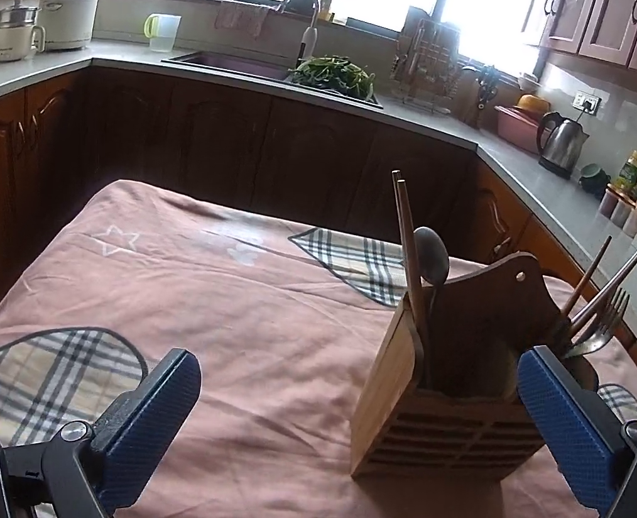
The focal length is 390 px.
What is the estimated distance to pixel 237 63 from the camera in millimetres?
1478

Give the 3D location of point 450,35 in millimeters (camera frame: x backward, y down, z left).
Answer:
(-1379, -946, -542)

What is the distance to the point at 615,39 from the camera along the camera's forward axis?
2.716ft

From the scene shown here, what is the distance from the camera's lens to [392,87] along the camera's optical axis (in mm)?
1554

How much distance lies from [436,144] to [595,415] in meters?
1.289

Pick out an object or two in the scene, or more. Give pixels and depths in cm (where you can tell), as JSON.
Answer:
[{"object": "tablecloth", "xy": [223, 304], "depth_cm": 38.8}, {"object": "wooden holder", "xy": [446, 392]}]

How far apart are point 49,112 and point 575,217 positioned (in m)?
1.585

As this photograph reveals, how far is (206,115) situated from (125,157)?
368 mm

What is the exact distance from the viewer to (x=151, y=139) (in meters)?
1.251

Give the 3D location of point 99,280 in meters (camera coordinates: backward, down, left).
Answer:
(-0.361, 0.025, 0.230)

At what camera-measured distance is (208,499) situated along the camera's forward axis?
0.222m

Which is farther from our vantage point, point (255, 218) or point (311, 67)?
point (311, 67)

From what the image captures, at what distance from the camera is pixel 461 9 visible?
5.208 feet

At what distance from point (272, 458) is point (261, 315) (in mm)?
158

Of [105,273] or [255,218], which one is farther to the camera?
[255,218]

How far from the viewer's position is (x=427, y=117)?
1364 mm

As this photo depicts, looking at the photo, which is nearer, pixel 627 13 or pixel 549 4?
pixel 627 13

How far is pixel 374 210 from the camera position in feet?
4.563
